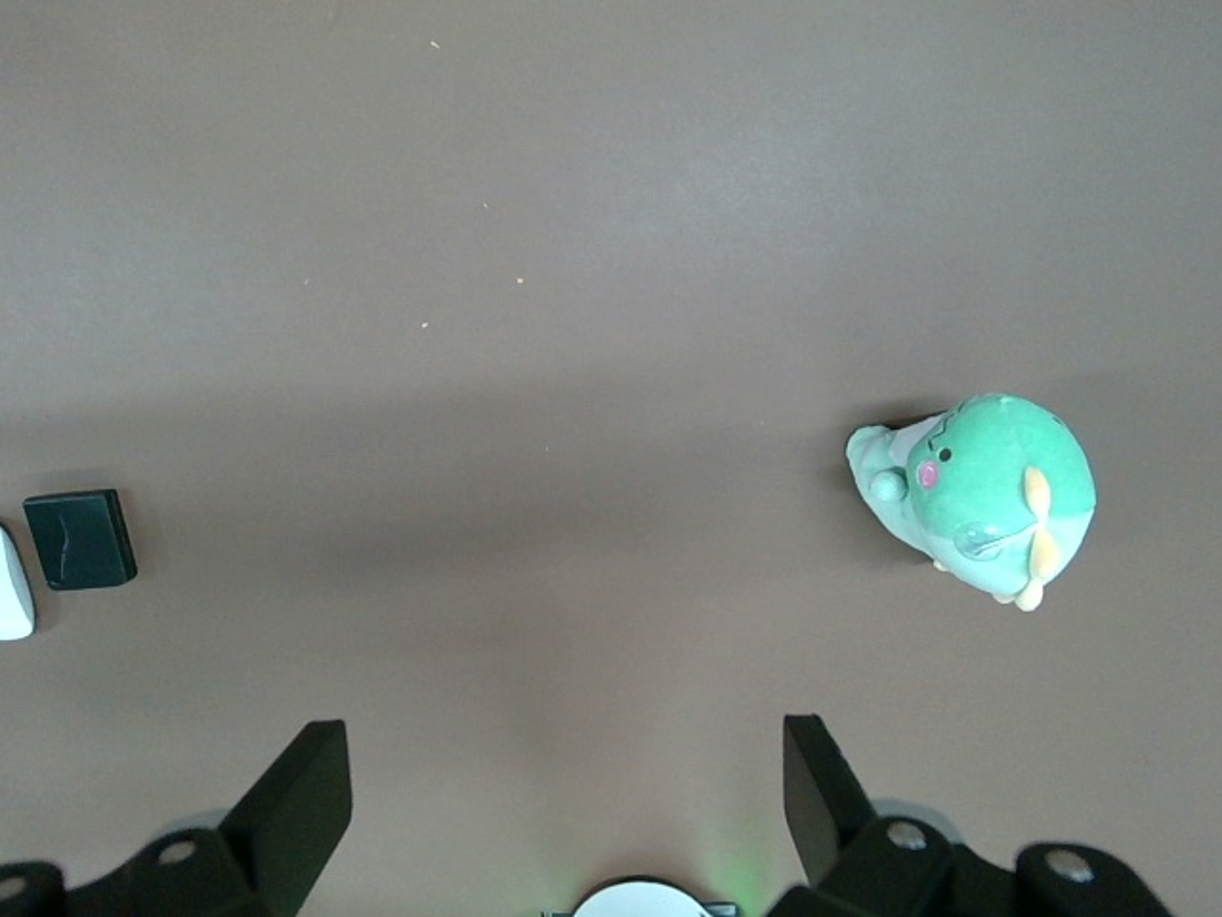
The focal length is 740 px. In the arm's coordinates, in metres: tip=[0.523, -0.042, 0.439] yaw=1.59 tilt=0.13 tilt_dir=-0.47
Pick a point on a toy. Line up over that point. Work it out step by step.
Toy: pixel (986, 486)
Spot straight below the gripper: (630, 409)
Offset right in the image: about 0.210 m
Offset up in the image: about -0.018 m
Image right, in the arm's axes = (cos(yaw), sin(yaw)) = (cos(1.59), sin(1.59)) = (-0.019, 1.000)
Image up, in the arm's axes = (-sin(yaw), cos(yaw)) = (-1.000, -0.019)
Move = offset right * image right + offset up * image up = 0.210 * (-0.019, 1.000) + (-0.018) * (-1.000, -0.019) = (0.014, 0.210) m
Goal = tip + move = (0.523, -0.042) + (0.014, 0.210) = (0.537, 0.168) m
Length of the move = sqrt(0.014^2 + 0.210^2) = 0.210 m
Lined up before the move (within 0.02 m)? 0.210 >= 0.02, so no
